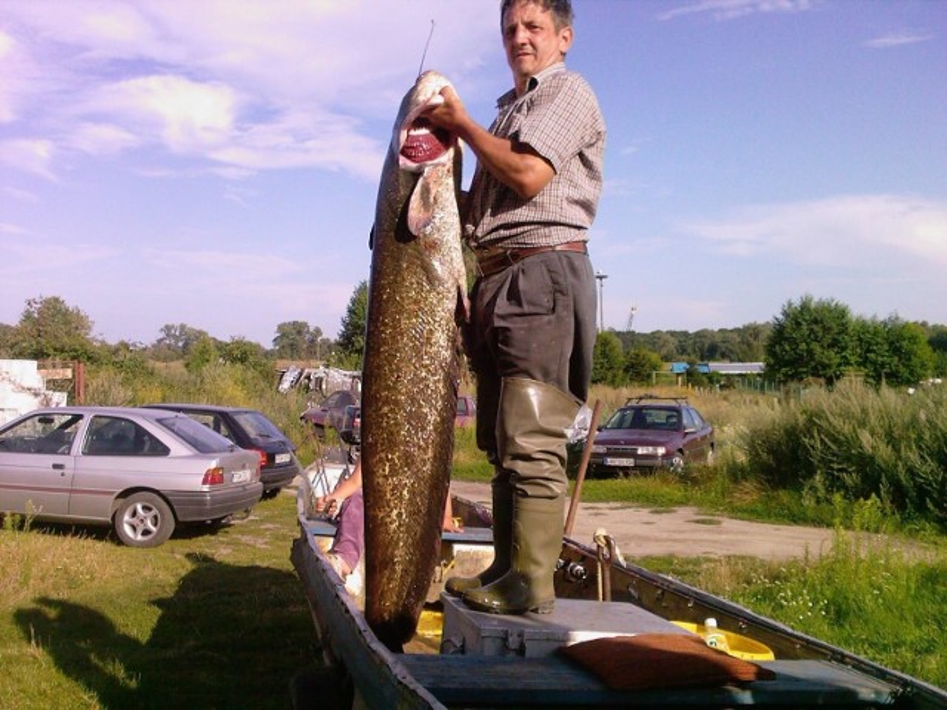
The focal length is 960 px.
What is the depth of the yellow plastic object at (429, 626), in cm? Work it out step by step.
Edge pixels: (429, 609), (429, 639)
Actual span ≈ 17.1 cm
Span in pixels = 639 − 609 = 30 px
Distance from the camera = focal length × actual span / span in pixels = 960 × 17.1 / 30 = 547.2 cm
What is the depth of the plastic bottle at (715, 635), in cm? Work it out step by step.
Edge pixels: (708, 617), (727, 653)
Actual span ≈ 16.2 cm
Span in pixels = √((727 − 708)² + (653 − 617)²) = 41 px
Distance from the camera = focal length × actual span / span in pixels = 960 × 16.2 / 41 = 379.3 cm
